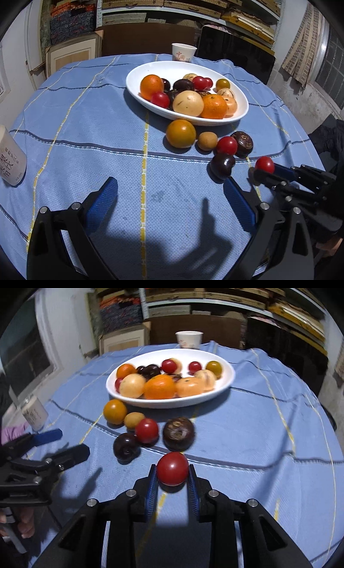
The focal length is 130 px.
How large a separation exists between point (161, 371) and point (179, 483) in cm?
19.6

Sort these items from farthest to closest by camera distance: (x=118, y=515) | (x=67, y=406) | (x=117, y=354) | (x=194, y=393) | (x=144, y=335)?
1. (x=144, y=335)
2. (x=117, y=354)
3. (x=67, y=406)
4. (x=194, y=393)
5. (x=118, y=515)

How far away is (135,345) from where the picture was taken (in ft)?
3.40

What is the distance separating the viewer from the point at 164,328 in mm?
920

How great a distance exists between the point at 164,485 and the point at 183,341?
1.147ft

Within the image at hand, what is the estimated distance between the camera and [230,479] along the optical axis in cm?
12.8

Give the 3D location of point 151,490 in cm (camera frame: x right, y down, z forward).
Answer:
(-1.4, 3.7, 8.1)

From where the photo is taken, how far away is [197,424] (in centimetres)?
18.0

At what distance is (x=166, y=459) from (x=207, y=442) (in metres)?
0.07

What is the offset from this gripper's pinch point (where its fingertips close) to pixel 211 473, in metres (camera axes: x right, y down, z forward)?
(0.042, 0.005, 0.007)

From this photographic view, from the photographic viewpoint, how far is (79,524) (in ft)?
0.14

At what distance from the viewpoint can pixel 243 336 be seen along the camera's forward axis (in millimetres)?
776

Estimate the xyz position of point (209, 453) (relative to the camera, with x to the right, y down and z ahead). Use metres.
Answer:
(0.043, 0.022, 0.151)

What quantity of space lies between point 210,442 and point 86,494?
16.9 centimetres

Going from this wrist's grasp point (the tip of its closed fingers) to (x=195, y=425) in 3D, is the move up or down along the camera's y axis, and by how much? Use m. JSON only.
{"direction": "up", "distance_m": 0.050}

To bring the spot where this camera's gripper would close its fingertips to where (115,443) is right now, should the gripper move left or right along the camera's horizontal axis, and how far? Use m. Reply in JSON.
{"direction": "left", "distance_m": 0.065}

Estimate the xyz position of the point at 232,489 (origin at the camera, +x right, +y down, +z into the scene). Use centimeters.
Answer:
(6.2, 5.7, 12.1)

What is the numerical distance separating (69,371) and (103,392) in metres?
1.24

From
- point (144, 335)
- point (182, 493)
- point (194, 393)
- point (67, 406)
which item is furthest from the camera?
point (144, 335)

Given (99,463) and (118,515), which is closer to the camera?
(118,515)

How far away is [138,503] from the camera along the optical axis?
69 mm

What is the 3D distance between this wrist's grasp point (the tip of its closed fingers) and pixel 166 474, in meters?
0.03

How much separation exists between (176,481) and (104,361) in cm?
54.4

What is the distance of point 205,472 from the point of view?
13.7 centimetres

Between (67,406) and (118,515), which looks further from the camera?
(67,406)

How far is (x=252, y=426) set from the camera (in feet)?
0.56

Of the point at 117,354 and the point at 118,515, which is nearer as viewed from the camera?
the point at 118,515
